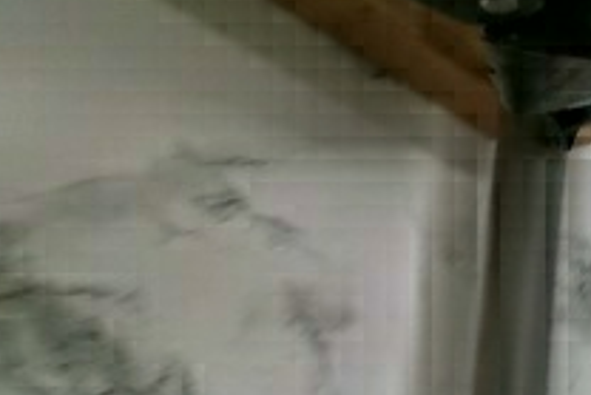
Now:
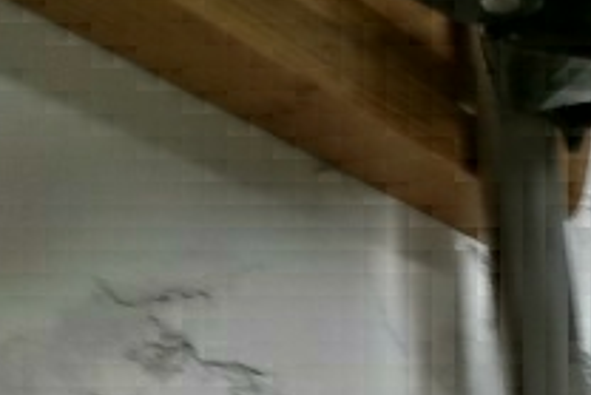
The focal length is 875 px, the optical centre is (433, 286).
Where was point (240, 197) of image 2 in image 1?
[303, 90]
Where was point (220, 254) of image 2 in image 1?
[279, 134]
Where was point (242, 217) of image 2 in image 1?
[303, 107]
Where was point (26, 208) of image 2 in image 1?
[136, 81]
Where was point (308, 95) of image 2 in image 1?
[366, 15]
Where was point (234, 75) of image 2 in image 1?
out of view
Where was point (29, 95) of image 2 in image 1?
out of view
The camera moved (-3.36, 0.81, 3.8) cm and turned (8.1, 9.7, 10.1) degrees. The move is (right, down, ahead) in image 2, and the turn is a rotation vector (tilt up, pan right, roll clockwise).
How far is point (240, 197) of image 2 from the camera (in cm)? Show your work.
Same point in image 1: (303, 90)
Lens distortion: small
With the camera's turn undone = (303, 90) rotated by (-8.1, -9.7, -10.1) degrees = (128, 250)
Shift in x = 128 − 240 = -112 px
Pixels from centre = 128 − 433 = -305 px
Depth = (focal length × move right − pixels from centre × move ahead) / shift = (875 × (-3.36) − (-305) × 3.8) / (-112) = (-2940 − (-1159)) / (-112) = -1781 / (-112) = 15.9 cm
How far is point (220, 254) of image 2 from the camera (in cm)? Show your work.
Same point in image 1: (279, 134)
Lens distortion: small
With the camera's turn undone = (279, 134) rotated by (-8.1, -9.7, -10.1) degrees = (109, 298)
Shift in x = 109 − 220 = -111 px
Pixels from centre = 109 − 433 = -324 px
Depth = (focal length × move right − pixels from centre × move ahead) / shift = (875 × (-3.36) − (-324) × 3.8) / (-111) = (-2940 − (-1231.2)) / (-111) = -1708.8 / (-111) = 15.4 cm
